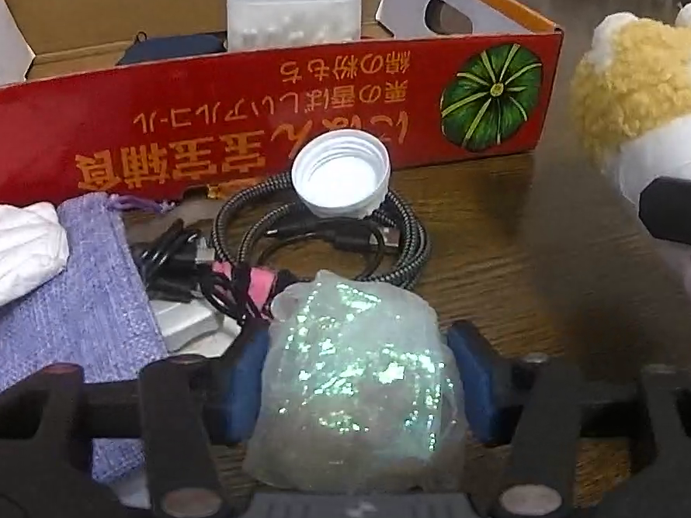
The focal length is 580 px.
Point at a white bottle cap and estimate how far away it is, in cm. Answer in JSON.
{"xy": [342, 171], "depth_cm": 24.5}
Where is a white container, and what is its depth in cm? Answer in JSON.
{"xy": [273, 10], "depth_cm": 25.5}
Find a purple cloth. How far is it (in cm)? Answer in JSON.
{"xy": [92, 318], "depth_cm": 16.6}
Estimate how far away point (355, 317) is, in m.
0.133
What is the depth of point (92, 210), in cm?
21.4
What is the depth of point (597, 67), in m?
0.185
